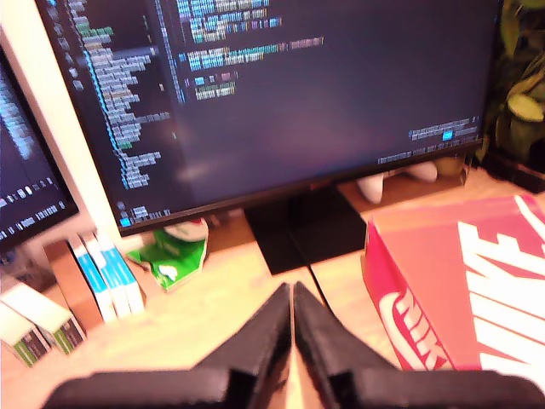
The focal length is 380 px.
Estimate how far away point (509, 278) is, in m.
0.397
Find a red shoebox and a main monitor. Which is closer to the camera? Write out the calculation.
Red shoebox: pixel (460, 289), depth ≈ 39.0 cm
Main monitor: pixel (289, 95), depth ≈ 48.1 cm
Depths: 39.0 < 48.1
Closer: red shoebox
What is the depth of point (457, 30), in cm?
50.9
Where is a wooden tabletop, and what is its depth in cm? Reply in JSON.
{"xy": [213, 307], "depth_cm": 54.0}
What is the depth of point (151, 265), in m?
0.592
